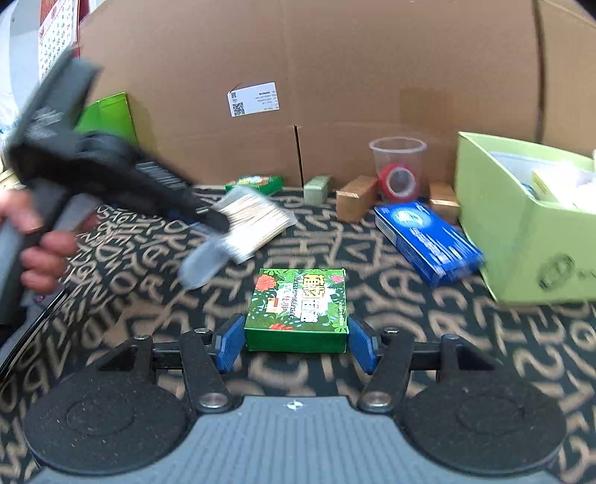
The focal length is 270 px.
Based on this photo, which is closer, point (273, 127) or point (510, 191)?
point (510, 191)

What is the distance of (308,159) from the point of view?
1.213 ft

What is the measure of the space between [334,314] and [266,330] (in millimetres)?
34

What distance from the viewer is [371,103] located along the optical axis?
296 millimetres

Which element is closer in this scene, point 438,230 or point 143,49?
point 438,230

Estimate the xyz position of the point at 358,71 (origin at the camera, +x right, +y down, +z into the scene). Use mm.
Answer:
(78, -217, 276)

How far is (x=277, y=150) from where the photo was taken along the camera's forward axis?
378mm

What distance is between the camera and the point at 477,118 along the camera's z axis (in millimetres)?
253

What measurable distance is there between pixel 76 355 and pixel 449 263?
0.302 m

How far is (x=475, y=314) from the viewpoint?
0.162 metres

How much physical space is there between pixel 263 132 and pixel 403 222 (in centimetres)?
23.9

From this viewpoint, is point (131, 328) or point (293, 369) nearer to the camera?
point (293, 369)

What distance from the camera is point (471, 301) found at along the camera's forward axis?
0.571 feet

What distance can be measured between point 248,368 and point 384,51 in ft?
1.134

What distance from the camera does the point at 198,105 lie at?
1.235ft

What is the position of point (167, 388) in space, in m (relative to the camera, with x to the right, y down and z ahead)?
(-0.077, 0.083, 0.140)

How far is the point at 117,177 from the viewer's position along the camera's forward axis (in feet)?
0.382

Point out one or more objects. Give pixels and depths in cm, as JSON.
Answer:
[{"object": "green floral box", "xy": [298, 309], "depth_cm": 13.9}, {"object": "pale green box", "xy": [316, 188], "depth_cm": 32.4}, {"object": "patterned mat", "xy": [335, 376], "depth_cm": 14.4}, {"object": "blue flat box", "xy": [424, 238], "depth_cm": 21.9}, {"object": "light-green open box", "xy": [522, 230], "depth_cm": 12.9}]
